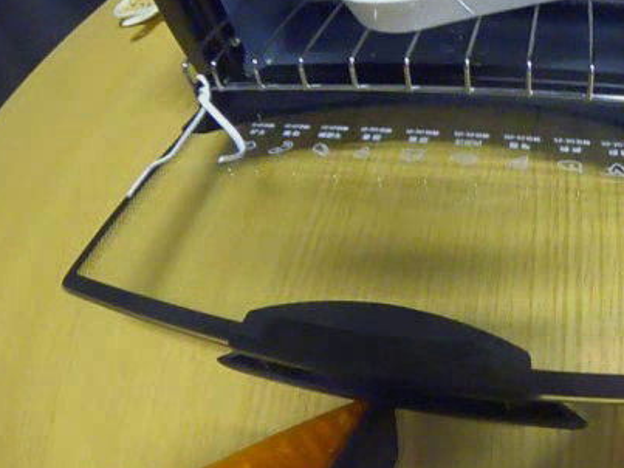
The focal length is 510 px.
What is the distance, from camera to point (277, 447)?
0.126m

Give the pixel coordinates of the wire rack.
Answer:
(471,59)

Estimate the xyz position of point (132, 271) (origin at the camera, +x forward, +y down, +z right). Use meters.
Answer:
(0.254, 0.023, -0.096)

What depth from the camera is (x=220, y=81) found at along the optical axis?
0.247 metres

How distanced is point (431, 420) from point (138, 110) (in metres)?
0.288

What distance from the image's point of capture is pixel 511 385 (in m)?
0.132

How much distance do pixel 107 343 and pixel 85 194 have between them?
11.7cm

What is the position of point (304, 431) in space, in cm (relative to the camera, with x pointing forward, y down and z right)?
(13.4, 6.2, -0.7)

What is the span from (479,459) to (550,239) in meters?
0.102

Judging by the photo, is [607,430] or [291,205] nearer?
[607,430]

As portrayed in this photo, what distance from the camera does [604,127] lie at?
198mm

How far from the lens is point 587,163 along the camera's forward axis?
0.640 ft

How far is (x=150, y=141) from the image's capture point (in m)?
0.306

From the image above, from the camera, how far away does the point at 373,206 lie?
22.3 centimetres

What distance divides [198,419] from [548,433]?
0.136 m

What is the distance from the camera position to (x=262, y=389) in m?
0.194

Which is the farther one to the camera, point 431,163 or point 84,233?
point 84,233

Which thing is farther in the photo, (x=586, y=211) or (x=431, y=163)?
(x=431, y=163)
